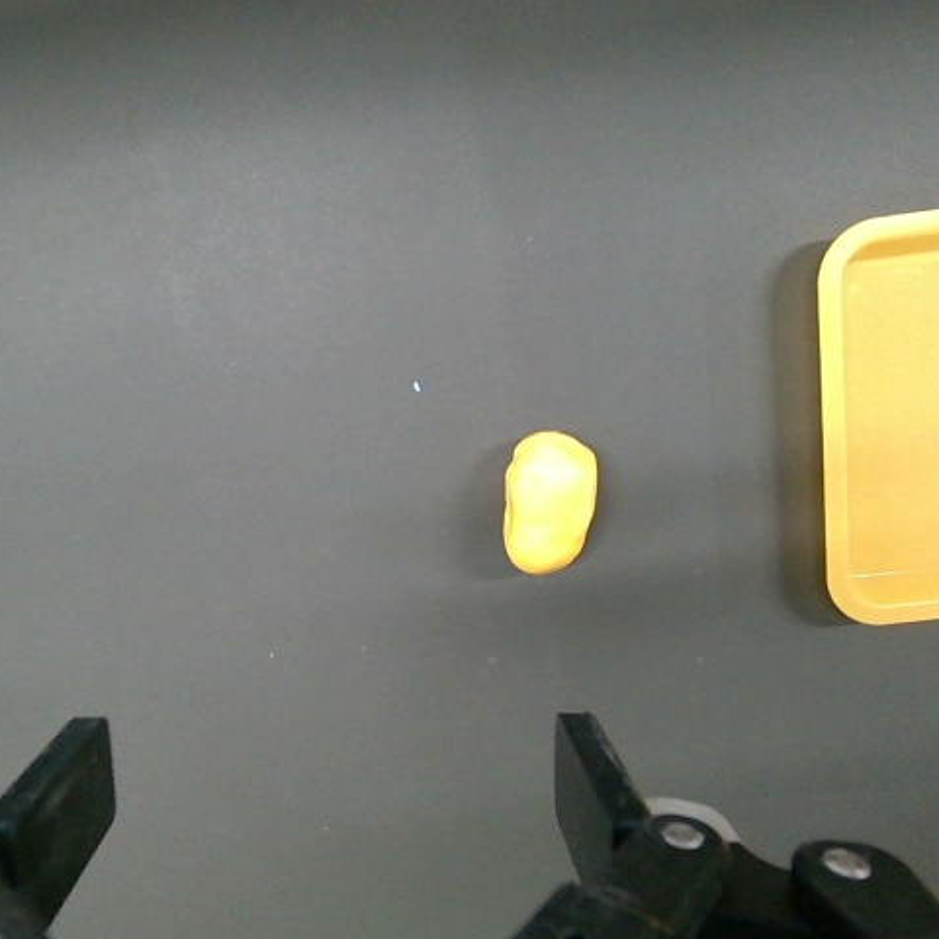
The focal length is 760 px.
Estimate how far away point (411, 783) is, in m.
0.571
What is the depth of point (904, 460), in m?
0.510
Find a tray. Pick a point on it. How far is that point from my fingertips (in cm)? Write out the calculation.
Where the fingertips would meet: at (336, 764), depth ~ 16.4 cm
Tray: at (910, 292), depth ~ 49.0 cm
Ahead = object depth - fingertip depth = 49.0 - 16.4 = 32.6 cm
Right of the fingertips ~ 35.4 cm
Down from the fingertips ~ -18.3 cm
Straight-line distance = sqrt(ahead**2 + right**2 + down**2) = sqrt(32.6**2 + 35.4**2 + (-18.3)**2) = 51.5 cm
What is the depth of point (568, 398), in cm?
51.5
